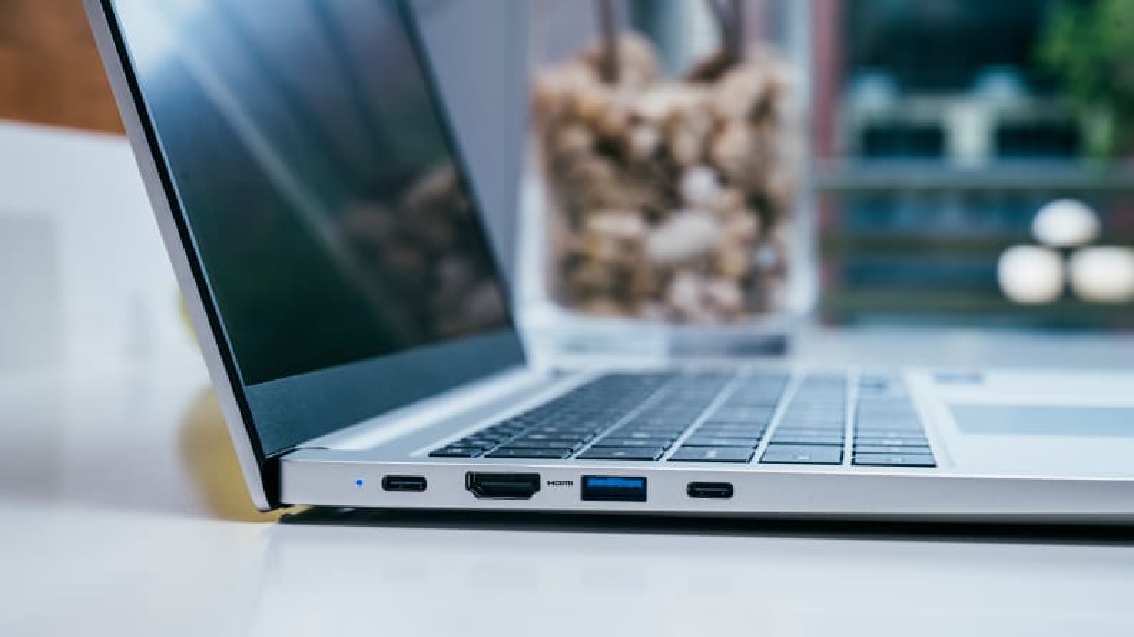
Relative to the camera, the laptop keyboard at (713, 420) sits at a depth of 44.4 cm.
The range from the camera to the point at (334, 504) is 38.0 cm.
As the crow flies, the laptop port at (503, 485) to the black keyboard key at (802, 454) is 6.1 cm.
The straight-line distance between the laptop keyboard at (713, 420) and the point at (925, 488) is 9.2 cm.
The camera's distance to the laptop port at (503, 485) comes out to 37.2 cm.
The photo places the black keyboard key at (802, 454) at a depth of 37.8 cm.
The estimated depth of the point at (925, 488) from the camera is 35.9 cm.
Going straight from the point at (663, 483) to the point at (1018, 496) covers 6.8 cm.
